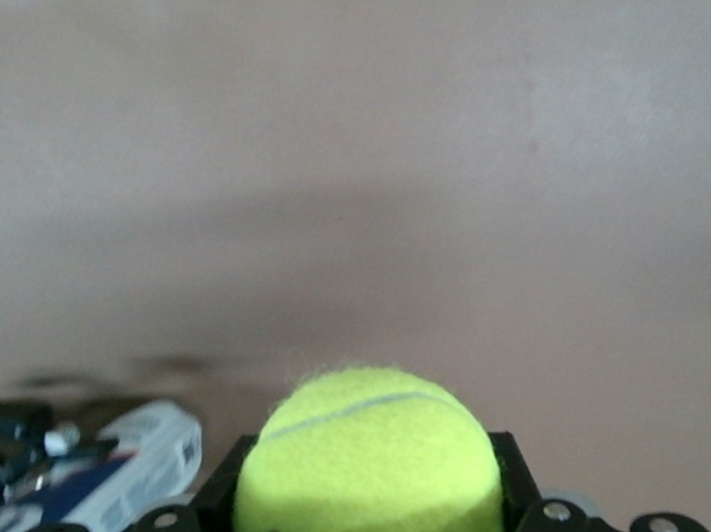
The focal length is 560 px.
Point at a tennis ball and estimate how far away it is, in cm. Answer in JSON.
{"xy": [369, 482], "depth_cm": 11.3}
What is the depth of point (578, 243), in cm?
45.1
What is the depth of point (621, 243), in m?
0.450
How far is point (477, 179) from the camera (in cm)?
44.4
